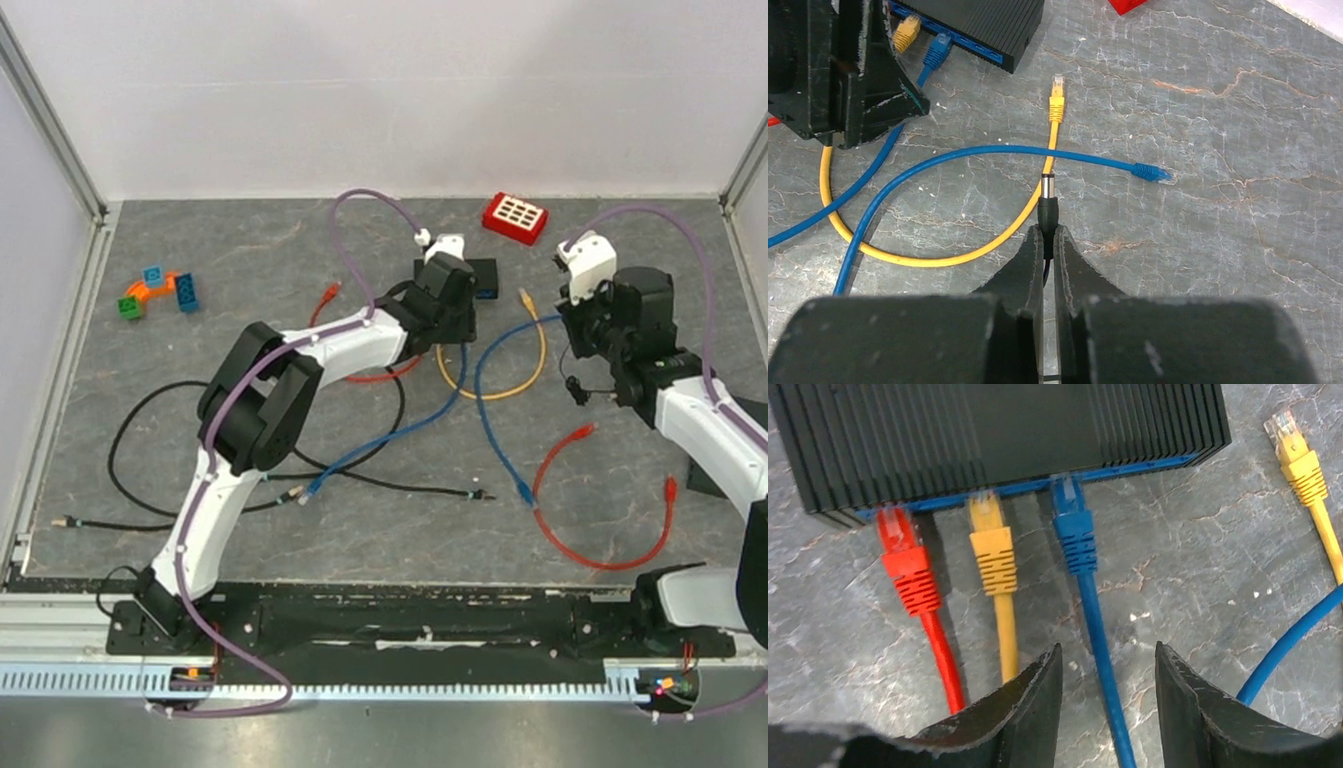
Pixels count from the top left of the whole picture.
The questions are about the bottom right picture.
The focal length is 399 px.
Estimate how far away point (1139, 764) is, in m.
0.171
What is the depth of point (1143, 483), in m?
0.166
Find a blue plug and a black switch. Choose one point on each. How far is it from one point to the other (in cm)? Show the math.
Blue plug: pixel (1073, 532), depth ~ 14.1 cm
Black switch: pixel (994, 430), depth ~ 12.4 cm
Gap in the image plane ~ 3.7 cm
Depth gap = 14.1 - 12.4 = 1.7 cm
Total distance = sqrt(gap in the image plane**2 + depth gap**2) = sqrt(3.7**2 + 1.7**2) = 4.1 cm
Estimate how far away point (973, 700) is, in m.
0.150
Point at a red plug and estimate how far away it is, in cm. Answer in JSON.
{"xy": [907, 566], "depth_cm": 12.7}
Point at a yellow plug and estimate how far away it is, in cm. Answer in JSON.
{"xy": [993, 555], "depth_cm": 13.3}
